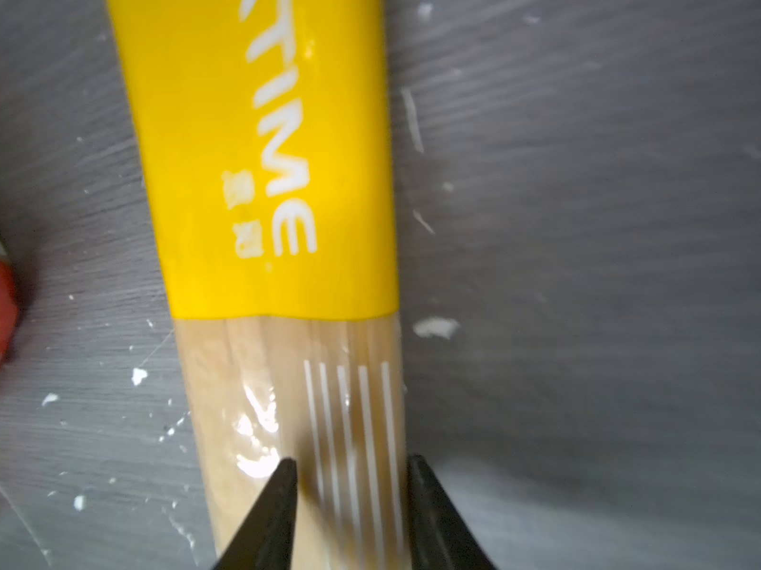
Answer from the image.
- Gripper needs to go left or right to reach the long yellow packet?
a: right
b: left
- b
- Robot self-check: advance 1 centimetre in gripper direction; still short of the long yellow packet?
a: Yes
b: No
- a
